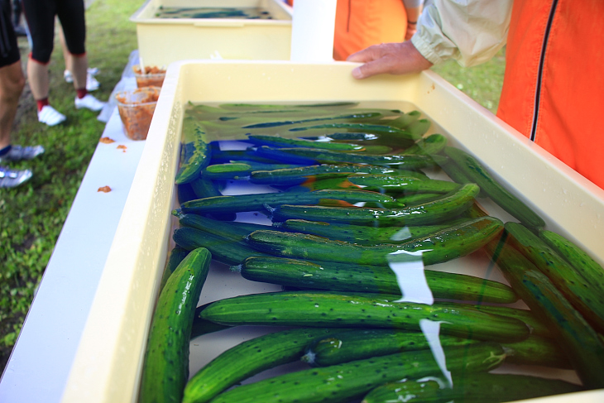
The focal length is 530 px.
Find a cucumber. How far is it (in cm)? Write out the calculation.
Position in the image: (359, 314)
Edges: (208, 306), (528, 328)
Size in the image = √((528 − 208)² + (328 − 306)²) = 321 px
Real size ≈ 20.5 cm
Depth = focal length × real size / size in the image = 530 × 20.5 / 321 = 33.8 cm
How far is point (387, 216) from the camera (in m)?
0.399
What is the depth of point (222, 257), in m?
0.374
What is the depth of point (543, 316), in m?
0.344
